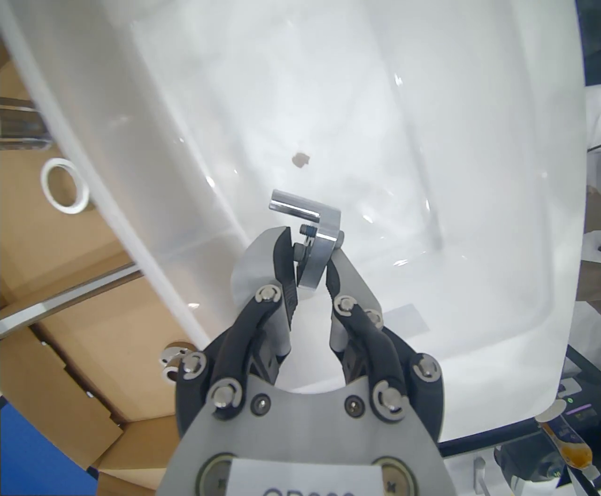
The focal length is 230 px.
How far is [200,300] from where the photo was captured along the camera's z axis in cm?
13.7

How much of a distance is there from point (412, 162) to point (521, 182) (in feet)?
0.327

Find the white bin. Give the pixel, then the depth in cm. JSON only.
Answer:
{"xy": [422, 117], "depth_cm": 16.5}

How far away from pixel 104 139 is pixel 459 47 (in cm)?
23.6

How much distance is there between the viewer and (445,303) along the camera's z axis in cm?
22.2

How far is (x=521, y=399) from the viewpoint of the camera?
272 mm

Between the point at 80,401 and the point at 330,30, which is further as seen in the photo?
the point at 80,401

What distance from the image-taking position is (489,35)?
14.3 centimetres

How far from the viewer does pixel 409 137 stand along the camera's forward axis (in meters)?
0.171

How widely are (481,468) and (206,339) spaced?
2199 millimetres

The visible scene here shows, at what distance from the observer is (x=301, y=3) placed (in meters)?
0.143

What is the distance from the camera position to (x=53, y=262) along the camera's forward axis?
217 mm

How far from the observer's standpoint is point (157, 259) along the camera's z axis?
11.6cm

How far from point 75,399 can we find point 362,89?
1.557 feet

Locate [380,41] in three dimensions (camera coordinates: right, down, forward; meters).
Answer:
(0.060, -0.147, 0.149)

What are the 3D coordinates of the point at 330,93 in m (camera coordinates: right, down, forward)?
(0.026, -0.116, 0.163)

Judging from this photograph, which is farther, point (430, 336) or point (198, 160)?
point (430, 336)

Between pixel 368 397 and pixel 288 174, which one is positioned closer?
pixel 368 397
